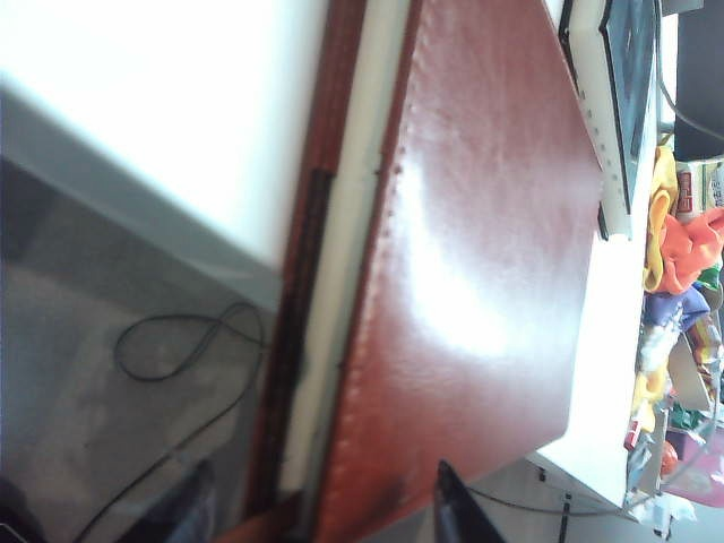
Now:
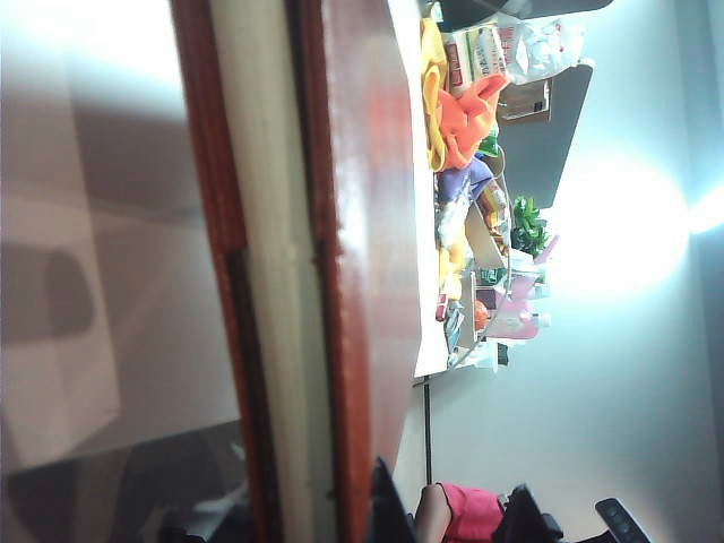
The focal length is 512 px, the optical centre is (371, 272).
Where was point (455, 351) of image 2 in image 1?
[633, 490]
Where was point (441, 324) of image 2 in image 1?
[627, 453]
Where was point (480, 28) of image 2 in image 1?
[718, 162]
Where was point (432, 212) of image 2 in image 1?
[635, 327]
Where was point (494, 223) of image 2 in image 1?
[705, 359]
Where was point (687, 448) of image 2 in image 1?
out of view
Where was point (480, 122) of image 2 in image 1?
[705, 252]
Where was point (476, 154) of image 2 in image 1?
[695, 283]
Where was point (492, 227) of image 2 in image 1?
[702, 364]
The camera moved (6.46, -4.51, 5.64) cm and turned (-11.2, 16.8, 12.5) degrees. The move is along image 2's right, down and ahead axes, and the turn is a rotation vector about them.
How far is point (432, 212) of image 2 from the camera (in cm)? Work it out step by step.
In image 1: (635, 327)
Lens distortion: small
Corrected for the turn = (635, 327) rotated by (11.2, -16.8, -12.5) degrees = (462, 188)
Parallax in x = 462 − 432 = 30 px
Pixels from centre = 462 − 371 = 91 px
Depth = (focal length × move right − pixels from centre × move ahead) / parallax = (512 × 6.46 − 91 × 5.64) / 30 = (3307.52 − 513.24) / 30 = 2794.28 / 30 = 93.1 cm
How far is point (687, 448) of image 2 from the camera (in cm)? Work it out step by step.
In image 1: out of view, so can't triangulate
Depth ≈ 456.6 cm
